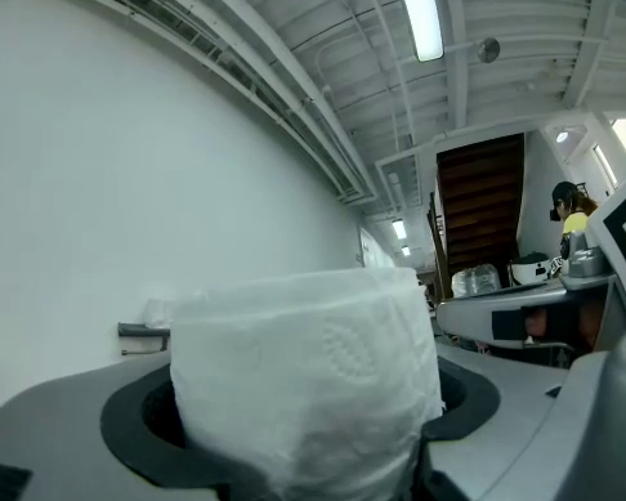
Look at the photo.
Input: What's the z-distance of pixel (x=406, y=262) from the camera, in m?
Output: Somewhere near 5.330 m.
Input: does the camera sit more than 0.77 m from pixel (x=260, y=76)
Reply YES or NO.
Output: YES
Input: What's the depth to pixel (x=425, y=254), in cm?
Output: Pixel (x=425, y=254) sits about 498.6 cm away.
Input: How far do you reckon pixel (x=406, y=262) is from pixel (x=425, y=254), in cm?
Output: About 59.3 cm, straight-line.
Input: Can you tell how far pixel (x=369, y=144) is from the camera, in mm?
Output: 2117 mm, roughly.
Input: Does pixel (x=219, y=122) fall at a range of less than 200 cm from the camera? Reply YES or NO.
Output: YES
